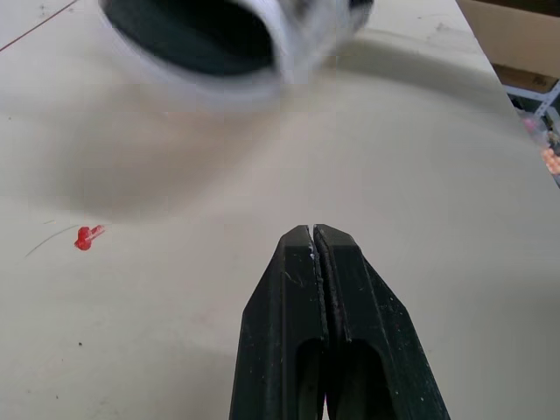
The estimated depth of the point at column 64, row 234 from the camera is 15.4 centimetres.
The distance from the camera to the point at column 302, row 262 is 7.1 centimetres.
The scene depth at the point at column 377, row 322 is 6.0 centimetres.
distance from the point at column 425, row 380 to the point at column 339, row 273 is roughly 2.3 centimetres
Looking at the point at column 47, row 229 and the point at column 337, row 304, the one further back is the point at column 47, row 229.
